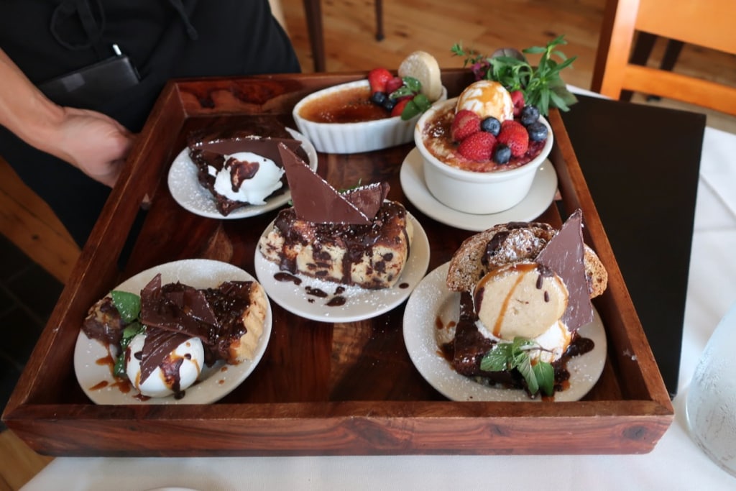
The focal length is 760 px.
the wooden serving tray @ column 302, row 353 z distance from camera: 0.643m
the white dessert plate @ column 208, row 377 distance to camera: 0.620m
depth of the dark chocolate shard @ column 570, row 270: 0.567m
